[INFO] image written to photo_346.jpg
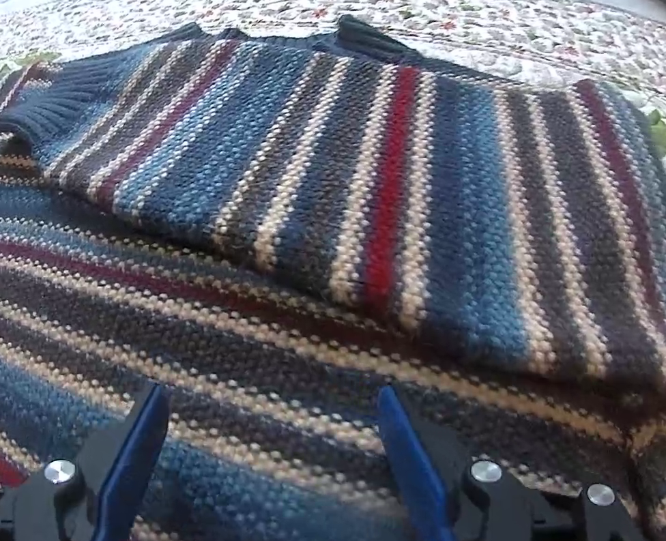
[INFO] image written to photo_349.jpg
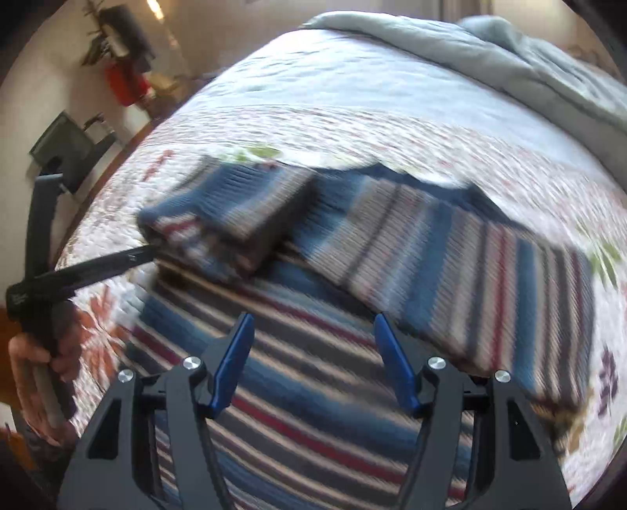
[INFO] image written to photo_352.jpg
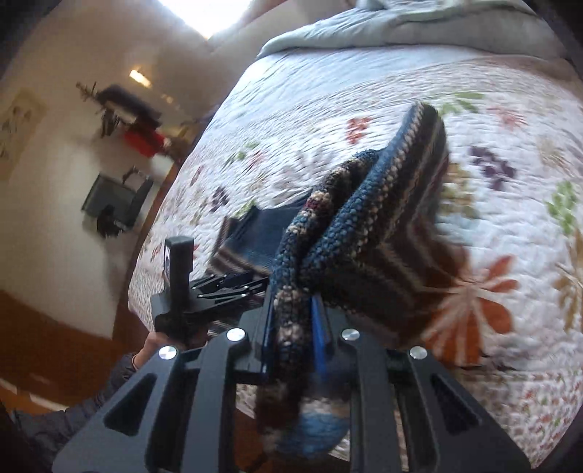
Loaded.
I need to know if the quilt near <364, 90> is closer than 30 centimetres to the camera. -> Nope
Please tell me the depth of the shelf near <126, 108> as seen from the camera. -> Approximately 136.7 centimetres
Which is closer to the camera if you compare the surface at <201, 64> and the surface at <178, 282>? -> The surface at <178, 282>
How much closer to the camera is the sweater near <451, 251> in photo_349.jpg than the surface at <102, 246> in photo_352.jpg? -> 145.5 centimetres
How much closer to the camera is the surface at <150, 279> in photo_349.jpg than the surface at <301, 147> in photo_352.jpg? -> 23.0 centimetres
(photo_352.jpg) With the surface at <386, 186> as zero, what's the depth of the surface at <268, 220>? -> Approximately 29.5 centimetres
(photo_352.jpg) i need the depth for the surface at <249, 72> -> Approximately 112.7 centimetres
